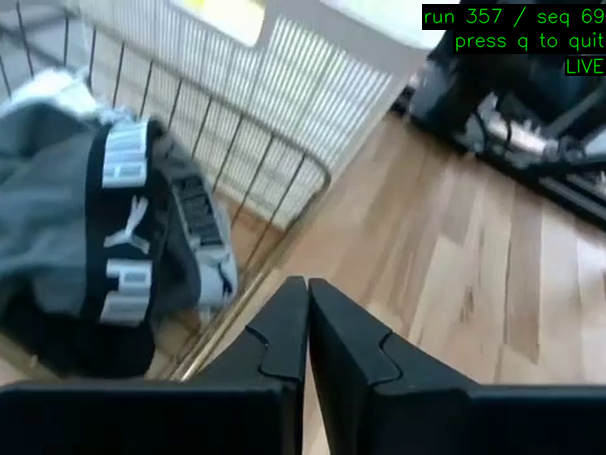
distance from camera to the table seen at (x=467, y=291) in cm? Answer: 46
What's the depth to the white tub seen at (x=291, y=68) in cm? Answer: 28
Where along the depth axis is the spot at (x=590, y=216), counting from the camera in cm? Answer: 64
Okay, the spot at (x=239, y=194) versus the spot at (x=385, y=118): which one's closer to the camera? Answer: spot at (x=239, y=194)
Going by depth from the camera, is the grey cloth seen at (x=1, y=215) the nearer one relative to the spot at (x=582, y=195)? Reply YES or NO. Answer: YES.
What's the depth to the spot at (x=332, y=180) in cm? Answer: 35
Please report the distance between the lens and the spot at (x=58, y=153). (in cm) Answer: 23
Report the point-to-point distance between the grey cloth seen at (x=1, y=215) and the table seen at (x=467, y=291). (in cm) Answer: 43
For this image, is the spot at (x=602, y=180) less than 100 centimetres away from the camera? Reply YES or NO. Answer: YES.
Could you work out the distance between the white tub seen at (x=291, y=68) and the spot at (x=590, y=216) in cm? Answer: 57
